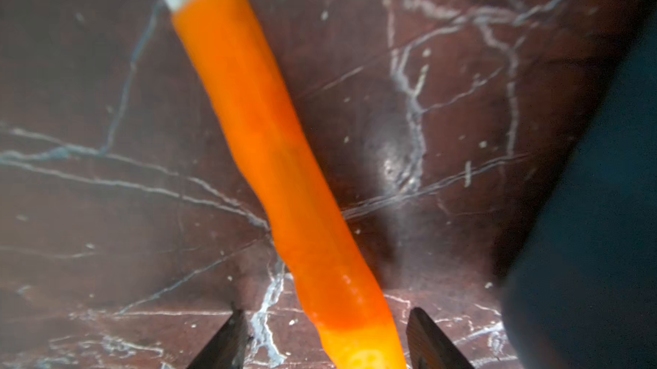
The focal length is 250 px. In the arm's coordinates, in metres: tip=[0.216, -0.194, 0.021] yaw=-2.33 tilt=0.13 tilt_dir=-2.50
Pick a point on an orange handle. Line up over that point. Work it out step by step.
Orange handle: at (341, 300)
Spot straight below the gripper: (328, 319)
Offset right in the image ≈ 0.003 m
Offset up in the image ≈ 0.023 m
Image right, in the arm's axes = (cos(yaw), sin(yaw)) = (cos(-2.33), sin(-2.33)) = (-0.688, -0.725)
Image up, in the arm's axes = (-sin(yaw), cos(yaw)) = (0.725, -0.688)
Move = offset right * image right + offset up * image up = 0.003 * (-0.688, -0.725) + 0.023 * (0.725, -0.688) = (0.015, -0.018) m
Target = tip + move = (0.216, -0.194) + (0.015, -0.018) = (0.231, -0.212) m
Length of the move = sqrt(0.015^2 + (-0.018)^2) = 0.023 m
Lined up already (within 0.02 m)? 0.023 >= 0.02, so no
